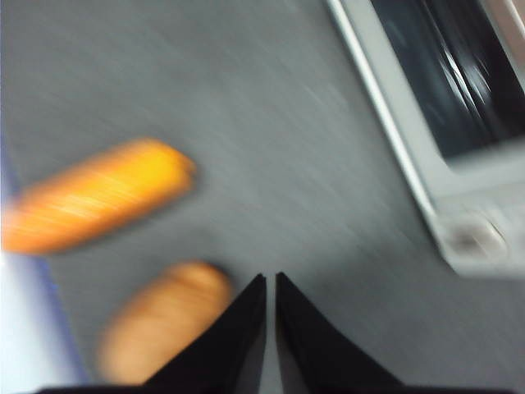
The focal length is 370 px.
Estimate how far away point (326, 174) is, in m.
0.359
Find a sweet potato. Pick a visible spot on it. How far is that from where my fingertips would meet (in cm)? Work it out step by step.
Where the fingertips would meet: at (271, 284), depth: about 12.3 cm
Sweet potato: at (163, 324), depth: about 24.5 cm
Forward = object depth - fingertip depth = 24.5 - 12.3 = 12.2 cm
Right of the fingertips: about -7.0 cm
Down from the fingertips: about 5.5 cm
Straight-line distance = sqrt(forward^2 + right^2 + down^2) = sqrt(12.2^2 + (-7.0)^2 + 5.5^2) = 15.1 cm
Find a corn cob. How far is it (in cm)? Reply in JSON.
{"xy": [98, 202], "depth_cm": 26.2}
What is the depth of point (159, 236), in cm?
30.3
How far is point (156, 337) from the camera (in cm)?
24.3
